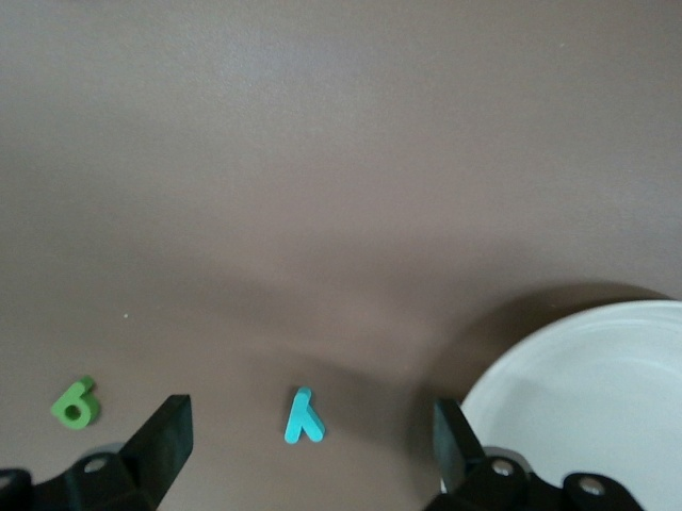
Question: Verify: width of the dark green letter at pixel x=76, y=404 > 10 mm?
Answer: Yes

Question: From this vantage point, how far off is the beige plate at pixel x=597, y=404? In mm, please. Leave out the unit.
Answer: 227

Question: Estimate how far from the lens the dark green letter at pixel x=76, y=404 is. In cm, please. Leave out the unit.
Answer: 25.8

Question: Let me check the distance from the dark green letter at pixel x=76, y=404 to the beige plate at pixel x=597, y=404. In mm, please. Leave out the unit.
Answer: 312

